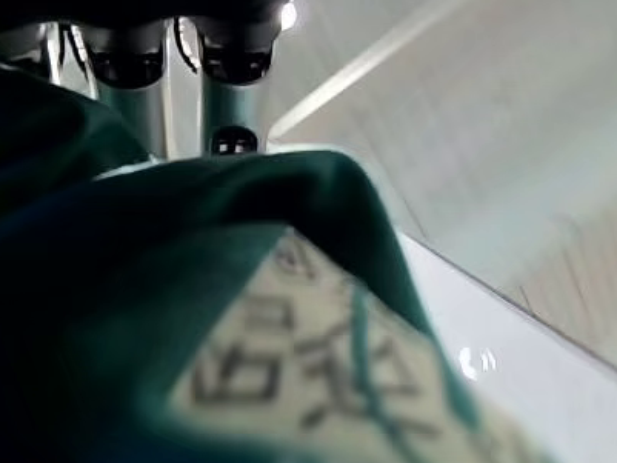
Input: What depth would a depth sensor at the camera report for the point at (210, 393) in centimetres? No need to be exact. Digits only.
Output: 7
Input: Quick sanity check: the point at (177, 228) more than 20 centimeters out from the camera?
Output: no
Input: Taking the point at (60, 354) as the closer one, how much farther is the point at (59, 31) in centimetres? No need to be exact. Digits only.
Output: 2
